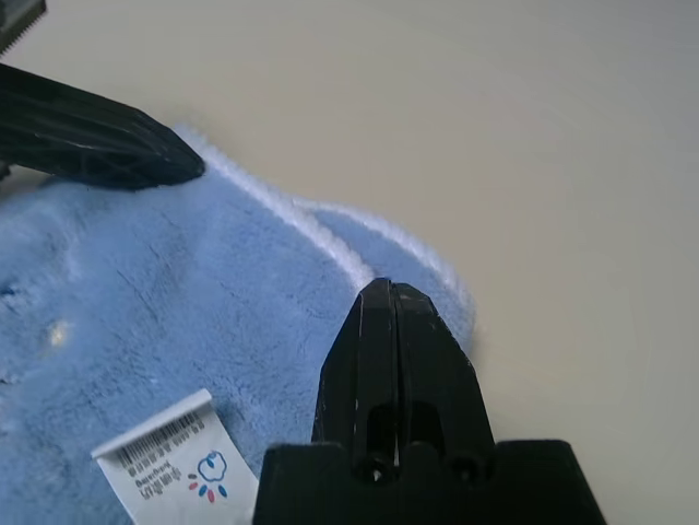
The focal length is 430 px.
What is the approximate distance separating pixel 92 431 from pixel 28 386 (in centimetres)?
2.7

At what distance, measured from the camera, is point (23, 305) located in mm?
156

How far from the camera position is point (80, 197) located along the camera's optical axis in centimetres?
17.8

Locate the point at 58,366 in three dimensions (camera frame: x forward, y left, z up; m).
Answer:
(0.147, 0.098, -0.035)

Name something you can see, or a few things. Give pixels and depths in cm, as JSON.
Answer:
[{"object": "white care label", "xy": [176, 453], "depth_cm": 13.2}]

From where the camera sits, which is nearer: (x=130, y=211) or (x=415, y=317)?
(x=415, y=317)

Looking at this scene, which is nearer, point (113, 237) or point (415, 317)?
point (415, 317)

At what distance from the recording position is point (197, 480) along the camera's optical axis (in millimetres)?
129

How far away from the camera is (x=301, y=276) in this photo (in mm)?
166

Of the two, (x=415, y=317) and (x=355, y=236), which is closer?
(x=415, y=317)

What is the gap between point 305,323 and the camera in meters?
0.157

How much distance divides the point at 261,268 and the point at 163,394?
5.6 centimetres

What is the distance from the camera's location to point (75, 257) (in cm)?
16.7

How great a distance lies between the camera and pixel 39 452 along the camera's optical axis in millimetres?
131

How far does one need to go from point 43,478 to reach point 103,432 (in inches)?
0.73

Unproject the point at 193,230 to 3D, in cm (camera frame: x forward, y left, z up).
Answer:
(17.8, 6.2, 1.4)

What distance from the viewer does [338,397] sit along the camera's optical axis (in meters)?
0.082

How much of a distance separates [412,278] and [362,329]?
7.3cm
